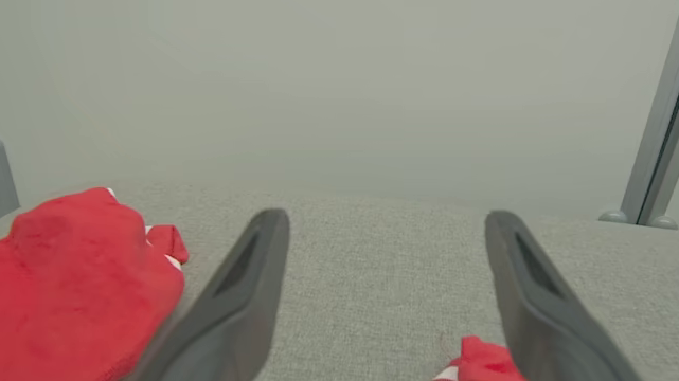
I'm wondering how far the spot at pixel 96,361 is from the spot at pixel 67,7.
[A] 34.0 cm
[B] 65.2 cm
B
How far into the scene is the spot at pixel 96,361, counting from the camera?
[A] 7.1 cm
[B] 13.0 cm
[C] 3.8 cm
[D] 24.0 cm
D
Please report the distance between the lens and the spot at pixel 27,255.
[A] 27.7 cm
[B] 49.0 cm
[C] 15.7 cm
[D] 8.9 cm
A
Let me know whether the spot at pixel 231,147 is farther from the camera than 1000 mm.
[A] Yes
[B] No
B
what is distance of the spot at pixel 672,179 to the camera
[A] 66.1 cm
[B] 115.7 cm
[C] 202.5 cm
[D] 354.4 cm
A
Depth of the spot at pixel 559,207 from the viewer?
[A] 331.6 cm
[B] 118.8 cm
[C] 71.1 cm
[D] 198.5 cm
C
